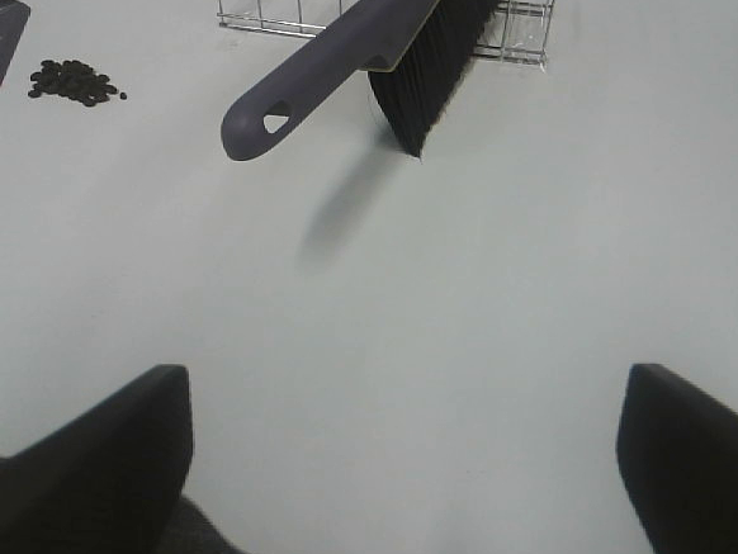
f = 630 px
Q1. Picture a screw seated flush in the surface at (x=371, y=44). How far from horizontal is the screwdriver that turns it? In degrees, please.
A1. 17

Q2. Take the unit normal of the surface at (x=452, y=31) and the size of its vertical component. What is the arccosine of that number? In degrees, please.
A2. 73

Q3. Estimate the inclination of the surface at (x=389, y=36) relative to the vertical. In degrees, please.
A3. 15

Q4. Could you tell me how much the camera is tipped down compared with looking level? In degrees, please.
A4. 55

